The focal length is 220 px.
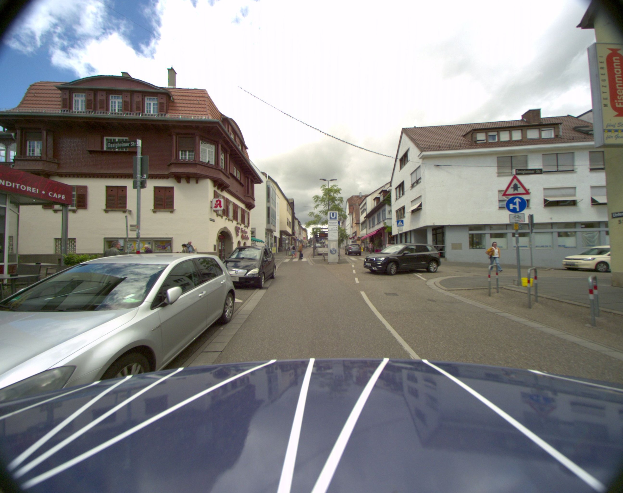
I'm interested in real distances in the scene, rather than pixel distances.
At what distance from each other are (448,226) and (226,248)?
18413mm

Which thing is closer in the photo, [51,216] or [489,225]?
[51,216]

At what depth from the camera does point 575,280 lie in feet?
34.1

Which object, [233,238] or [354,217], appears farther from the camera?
[354,217]

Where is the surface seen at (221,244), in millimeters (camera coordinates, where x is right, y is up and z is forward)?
(-7327, 324, 17661)

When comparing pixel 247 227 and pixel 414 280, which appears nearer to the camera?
pixel 414 280

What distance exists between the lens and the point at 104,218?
13935mm

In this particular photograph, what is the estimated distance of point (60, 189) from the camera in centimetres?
757

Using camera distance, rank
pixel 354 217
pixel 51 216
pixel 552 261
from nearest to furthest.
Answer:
pixel 51 216 → pixel 552 261 → pixel 354 217

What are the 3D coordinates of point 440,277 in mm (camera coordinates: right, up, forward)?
(6480, -1427, 11091)

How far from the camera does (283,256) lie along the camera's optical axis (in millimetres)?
30904

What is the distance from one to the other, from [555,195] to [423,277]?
51.3 ft

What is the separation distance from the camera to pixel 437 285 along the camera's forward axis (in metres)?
8.93

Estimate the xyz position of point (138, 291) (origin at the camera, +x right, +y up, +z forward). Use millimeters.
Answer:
(-2769, -667, 3469)

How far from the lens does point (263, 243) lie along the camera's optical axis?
86.7 feet

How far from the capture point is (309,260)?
74.9ft

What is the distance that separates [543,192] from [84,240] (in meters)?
32.8

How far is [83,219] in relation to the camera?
13843 millimetres

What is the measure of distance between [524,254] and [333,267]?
1545 cm

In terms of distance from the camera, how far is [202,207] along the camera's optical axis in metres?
14.4

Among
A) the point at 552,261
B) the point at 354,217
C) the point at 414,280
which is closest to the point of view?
the point at 414,280

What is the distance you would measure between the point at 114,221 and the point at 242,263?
11581mm

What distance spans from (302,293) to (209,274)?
3912 mm
